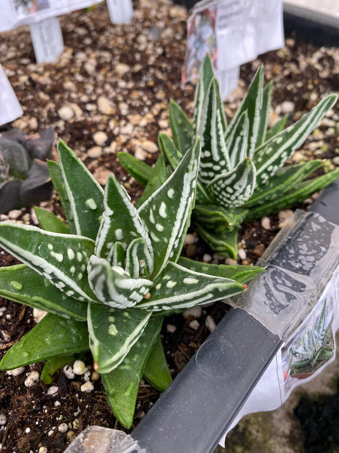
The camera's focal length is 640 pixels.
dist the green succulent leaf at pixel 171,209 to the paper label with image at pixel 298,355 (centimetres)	8.1
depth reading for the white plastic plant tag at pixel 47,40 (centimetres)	35.7
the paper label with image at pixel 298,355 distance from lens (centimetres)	25.1
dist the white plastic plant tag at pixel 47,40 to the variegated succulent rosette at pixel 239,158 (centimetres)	15.3
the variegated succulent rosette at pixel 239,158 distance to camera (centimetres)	26.5
